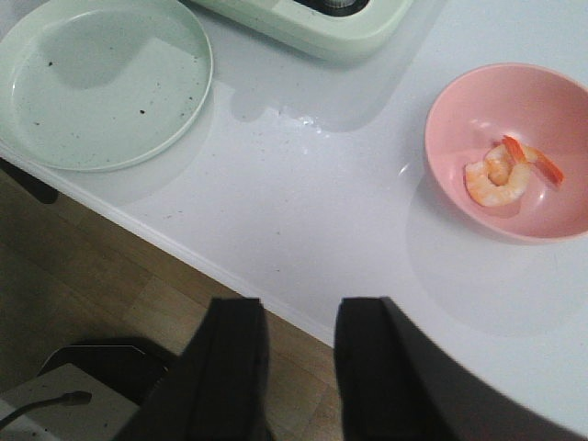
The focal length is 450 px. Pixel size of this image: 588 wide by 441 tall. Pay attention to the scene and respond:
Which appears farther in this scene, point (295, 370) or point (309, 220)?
point (295, 370)

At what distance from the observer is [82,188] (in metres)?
0.36

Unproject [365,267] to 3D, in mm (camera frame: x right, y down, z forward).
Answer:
(55, 43, 335)

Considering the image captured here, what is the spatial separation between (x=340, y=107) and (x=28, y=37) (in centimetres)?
28.1

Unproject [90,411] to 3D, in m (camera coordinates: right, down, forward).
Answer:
(-0.338, 0.339, 0.768)

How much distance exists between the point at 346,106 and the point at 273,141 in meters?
0.07

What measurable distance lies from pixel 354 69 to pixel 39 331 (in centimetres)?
108.4

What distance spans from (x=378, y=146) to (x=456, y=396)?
31.4 centimetres

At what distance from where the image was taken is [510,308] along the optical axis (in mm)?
324

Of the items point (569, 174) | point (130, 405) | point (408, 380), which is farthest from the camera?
point (130, 405)

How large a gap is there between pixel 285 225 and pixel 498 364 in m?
0.18

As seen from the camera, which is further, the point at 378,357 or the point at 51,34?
the point at 51,34

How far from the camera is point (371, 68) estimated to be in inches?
15.73

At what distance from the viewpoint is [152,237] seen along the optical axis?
0.34m

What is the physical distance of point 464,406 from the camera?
7.0 centimetres

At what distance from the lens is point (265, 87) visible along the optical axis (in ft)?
1.29

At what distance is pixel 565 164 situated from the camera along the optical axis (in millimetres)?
340

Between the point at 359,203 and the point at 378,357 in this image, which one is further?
the point at 359,203

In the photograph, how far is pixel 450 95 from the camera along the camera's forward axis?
322 mm

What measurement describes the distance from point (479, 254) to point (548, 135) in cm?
10.4

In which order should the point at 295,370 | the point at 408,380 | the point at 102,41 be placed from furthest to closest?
the point at 295,370 → the point at 102,41 → the point at 408,380

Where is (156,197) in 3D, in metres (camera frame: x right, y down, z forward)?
(-0.105, -0.009, 0.354)

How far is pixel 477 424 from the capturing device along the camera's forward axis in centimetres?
6.6
